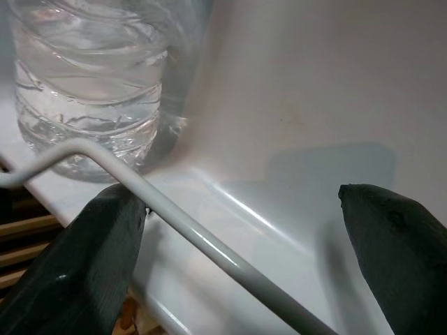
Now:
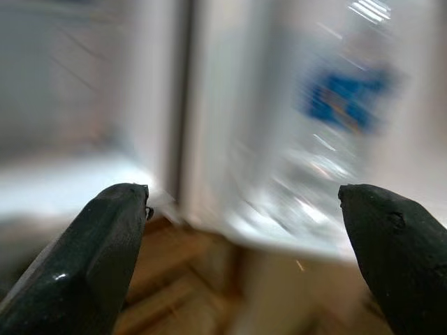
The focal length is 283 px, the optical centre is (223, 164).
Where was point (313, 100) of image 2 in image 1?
out of view
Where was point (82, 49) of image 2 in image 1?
out of view
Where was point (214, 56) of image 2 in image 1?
out of view
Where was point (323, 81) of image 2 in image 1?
out of view
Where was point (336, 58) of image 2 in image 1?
out of view
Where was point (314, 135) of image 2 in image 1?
out of view
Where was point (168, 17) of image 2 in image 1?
out of view
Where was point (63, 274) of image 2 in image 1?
on the gripper
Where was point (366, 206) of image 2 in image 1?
on the gripper
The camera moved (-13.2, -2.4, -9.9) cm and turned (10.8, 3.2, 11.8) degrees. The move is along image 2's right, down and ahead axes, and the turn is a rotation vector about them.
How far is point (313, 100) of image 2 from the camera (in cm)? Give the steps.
In image 1: out of view, so can't triangulate
Estimated depth ≈ 21.4 cm
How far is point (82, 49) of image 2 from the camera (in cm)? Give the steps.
In image 1: out of view, so can't triangulate
Estimated depth ≈ 39.7 cm
